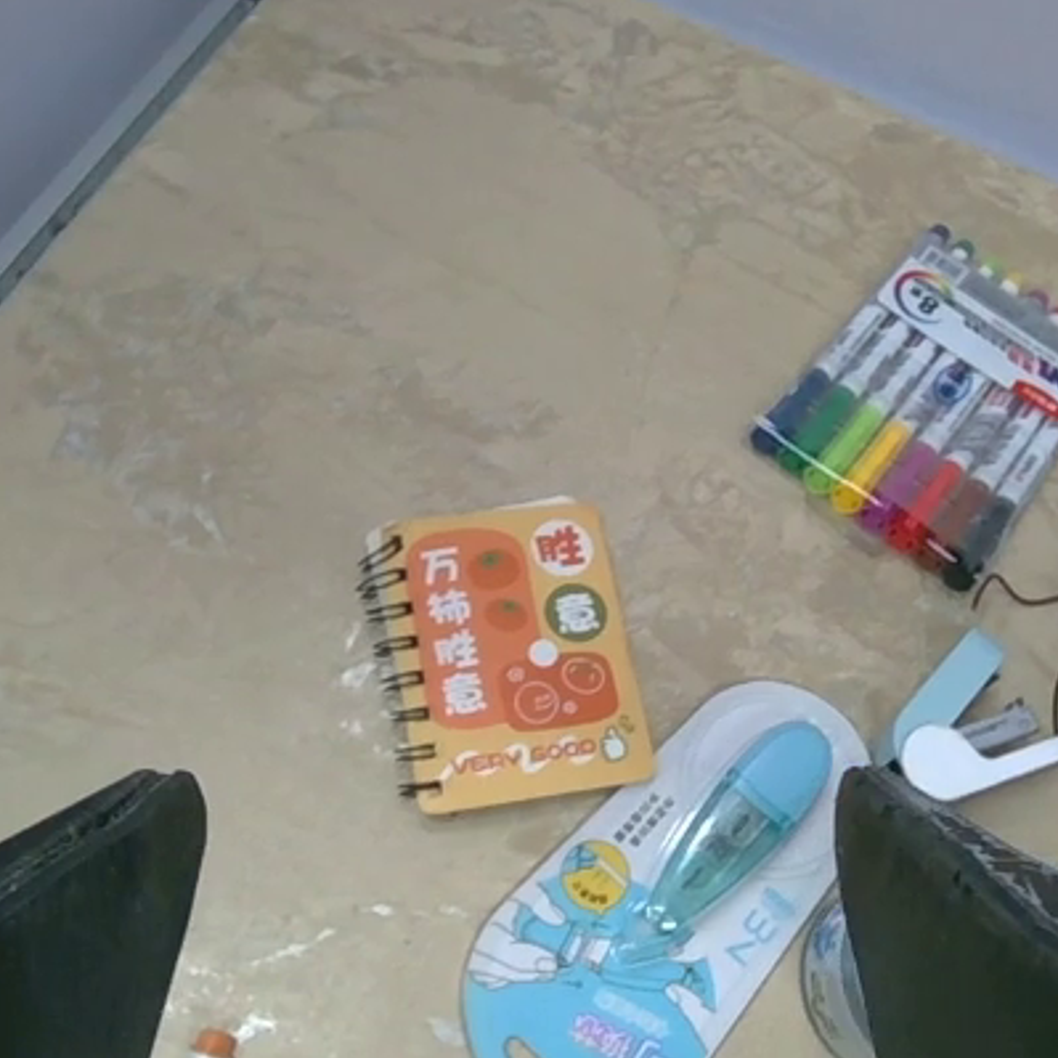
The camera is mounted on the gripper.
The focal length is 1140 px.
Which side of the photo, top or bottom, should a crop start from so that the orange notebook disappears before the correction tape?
top

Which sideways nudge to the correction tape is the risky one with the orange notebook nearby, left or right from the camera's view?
left

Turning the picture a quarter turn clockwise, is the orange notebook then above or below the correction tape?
above

